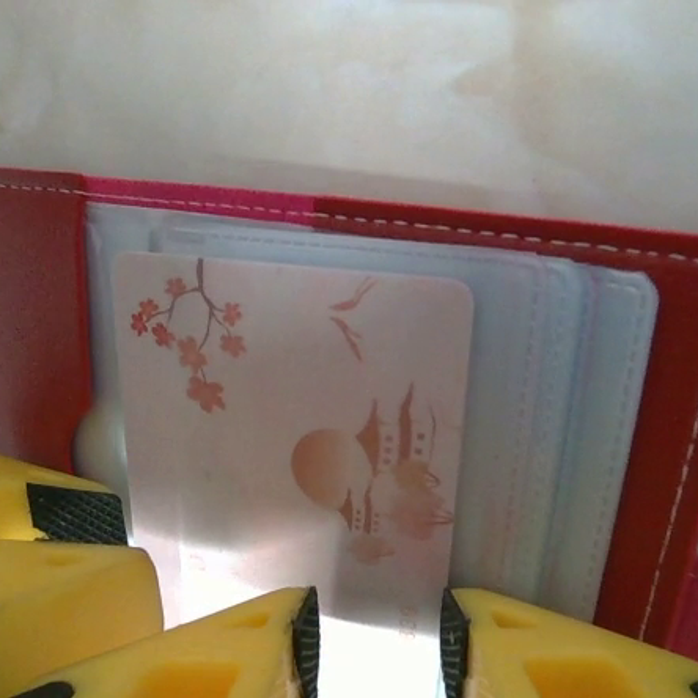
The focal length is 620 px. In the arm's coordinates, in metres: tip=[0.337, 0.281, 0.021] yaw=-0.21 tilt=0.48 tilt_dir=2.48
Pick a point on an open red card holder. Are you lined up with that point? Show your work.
Open red card holder: pixel (678, 395)
Where the gripper would land: (383, 617)
Offset right in the image ≈ 0.037 m
Offset up in the image ≈ 0.038 m
Image right, in the arm's axes = (cos(yaw), sin(yaw)) = (cos(-0.21), sin(-0.21)) = (0.978, -0.208)
Image up, in the arm's axes = (-sin(yaw), cos(yaw)) = (0.208, 0.978)
Move = offset right · image right + offset up · image up = 0.037 · (0.978, -0.208) + 0.038 · (0.208, 0.978) = (0.044, 0.029) m
New position = tip + move = (0.337, 0.281) + (0.044, 0.029) = (0.381, 0.310) m
Distance to move = √(0.044² + 0.029²) = 0.053 m
Lined up (within 0.02 m)? 0.053 ≥ 0.02, so no
